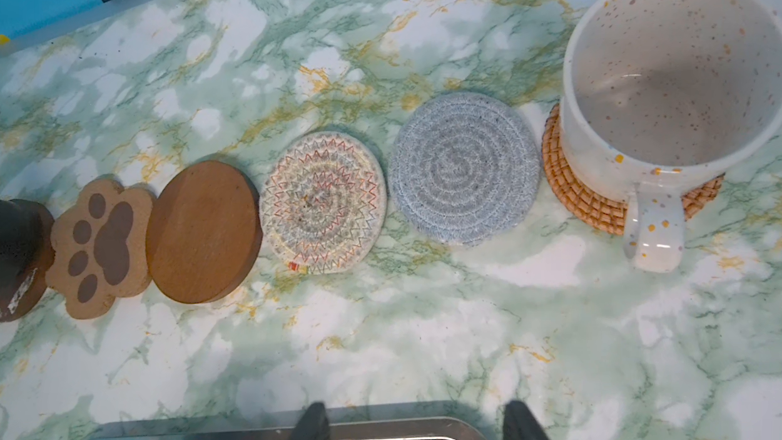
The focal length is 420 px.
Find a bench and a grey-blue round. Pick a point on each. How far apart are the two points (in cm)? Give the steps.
Bench: at (430, 327), depth ≈ 28.6 cm
Grey-blue round: at (466, 168), depth ≈ 29.8 cm
Offset in the image plane ≈ 10.5 cm
Depth offset = 29.8 − 28.6 = 1.2 cm
Total distance = √(offset in the image plane² + depth offset²) = √(10.5² + 1.2²) = 10.6 cm
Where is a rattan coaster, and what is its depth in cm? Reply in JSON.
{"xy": [570, 191], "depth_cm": 27.5}
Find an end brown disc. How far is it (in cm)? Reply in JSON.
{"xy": [10, 300], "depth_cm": 38.5}
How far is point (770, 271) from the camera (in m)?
0.242
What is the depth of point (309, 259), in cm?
31.6
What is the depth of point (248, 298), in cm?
32.8
